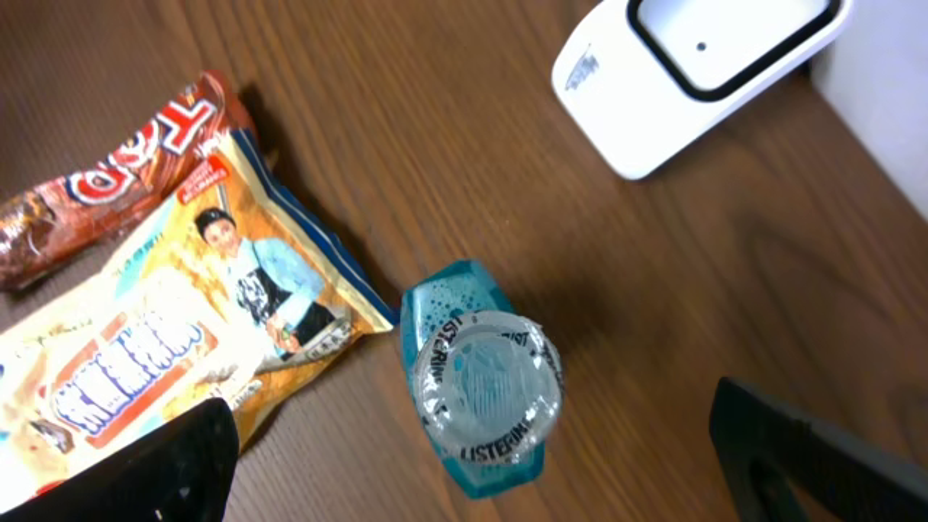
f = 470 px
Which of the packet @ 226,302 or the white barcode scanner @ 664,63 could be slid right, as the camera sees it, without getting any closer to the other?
The white barcode scanner
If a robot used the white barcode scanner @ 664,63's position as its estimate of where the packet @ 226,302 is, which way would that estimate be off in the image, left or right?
Right
